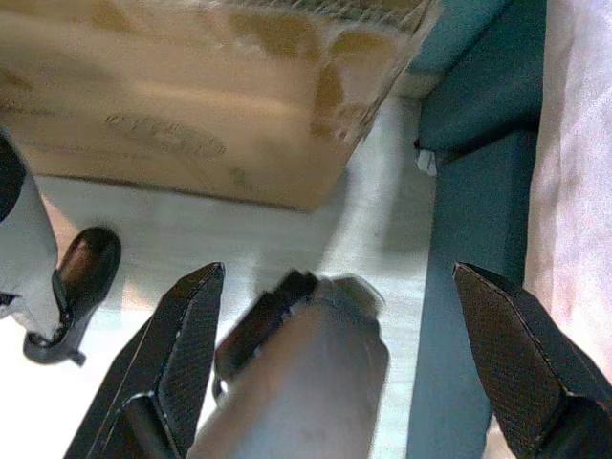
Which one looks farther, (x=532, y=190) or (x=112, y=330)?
(x=112, y=330)

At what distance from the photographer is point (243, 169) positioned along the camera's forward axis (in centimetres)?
40.0

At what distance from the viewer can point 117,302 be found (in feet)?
1.891

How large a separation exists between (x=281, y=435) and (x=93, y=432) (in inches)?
3.27

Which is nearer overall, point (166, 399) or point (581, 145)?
point (166, 399)

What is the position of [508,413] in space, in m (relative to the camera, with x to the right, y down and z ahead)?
(0.044, 0.041, 0.083)

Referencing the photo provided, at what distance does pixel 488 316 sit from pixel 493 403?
0.020 meters

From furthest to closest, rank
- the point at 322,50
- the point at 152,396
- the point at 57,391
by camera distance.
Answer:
1. the point at 57,391
2. the point at 322,50
3. the point at 152,396

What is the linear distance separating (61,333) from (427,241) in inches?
20.98

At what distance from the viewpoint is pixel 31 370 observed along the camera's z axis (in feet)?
1.784

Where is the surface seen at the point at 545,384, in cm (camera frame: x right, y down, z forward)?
(4.4, 2.9, 7.0)

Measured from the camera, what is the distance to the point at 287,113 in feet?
0.877

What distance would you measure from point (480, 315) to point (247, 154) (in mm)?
287

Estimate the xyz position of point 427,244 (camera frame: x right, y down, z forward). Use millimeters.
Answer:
(200, 32, 636)

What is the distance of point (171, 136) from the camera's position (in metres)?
0.325

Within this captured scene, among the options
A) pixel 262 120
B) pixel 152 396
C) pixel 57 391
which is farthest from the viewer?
pixel 57 391

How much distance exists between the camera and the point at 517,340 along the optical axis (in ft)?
0.261

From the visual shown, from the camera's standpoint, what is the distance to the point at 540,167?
0.970 feet

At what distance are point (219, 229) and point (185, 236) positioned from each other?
5.1 centimetres

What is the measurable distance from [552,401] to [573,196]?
0.249m

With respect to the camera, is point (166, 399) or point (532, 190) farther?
point (532, 190)

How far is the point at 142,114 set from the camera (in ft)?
0.949

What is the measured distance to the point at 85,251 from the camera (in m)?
0.519
